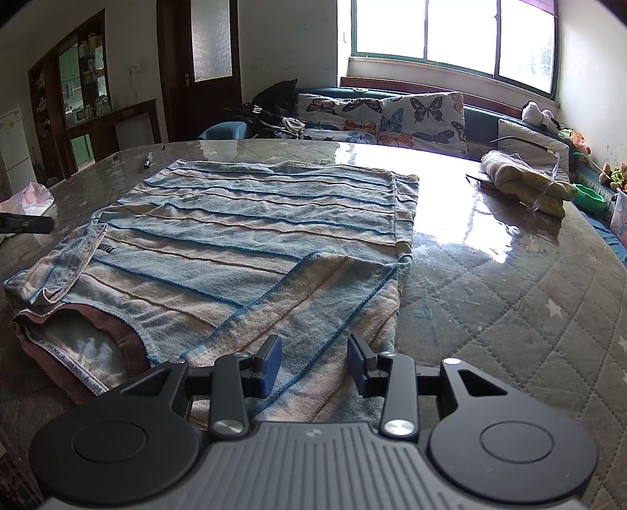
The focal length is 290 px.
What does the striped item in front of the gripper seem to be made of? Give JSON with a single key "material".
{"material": "fabric"}
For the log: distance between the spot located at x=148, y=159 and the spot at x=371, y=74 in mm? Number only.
2333
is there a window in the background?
Yes, at the back.
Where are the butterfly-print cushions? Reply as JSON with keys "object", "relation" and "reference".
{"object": "butterfly-print cushions", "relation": "on", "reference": "sofa"}
